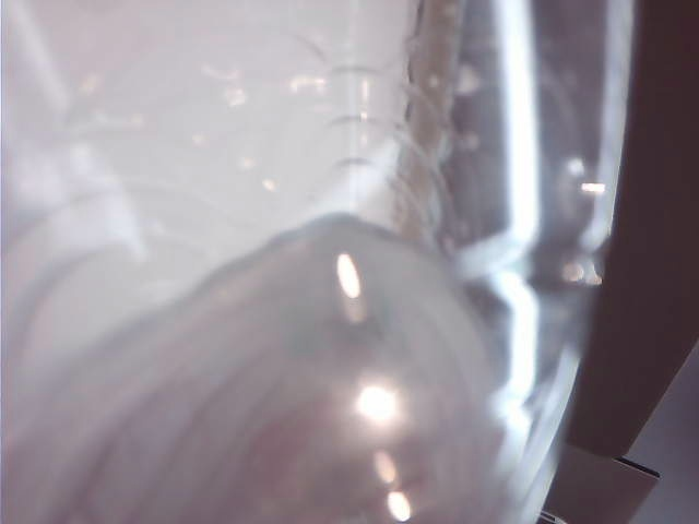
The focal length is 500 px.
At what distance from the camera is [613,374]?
0.624m

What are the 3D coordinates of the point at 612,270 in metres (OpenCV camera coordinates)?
(0.285, 0.011, 0.555)

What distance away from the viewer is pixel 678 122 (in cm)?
46.7

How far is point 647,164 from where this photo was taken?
494 millimetres

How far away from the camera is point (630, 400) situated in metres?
0.632

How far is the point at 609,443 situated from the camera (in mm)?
679

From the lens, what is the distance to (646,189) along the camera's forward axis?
0.505 m

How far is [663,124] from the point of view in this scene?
1.551 feet

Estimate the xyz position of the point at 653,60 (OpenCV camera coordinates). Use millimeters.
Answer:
(270, -181, 452)

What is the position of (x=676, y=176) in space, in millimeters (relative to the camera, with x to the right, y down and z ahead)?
(315, -83, 489)

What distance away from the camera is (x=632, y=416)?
64.3cm

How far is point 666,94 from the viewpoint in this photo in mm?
460
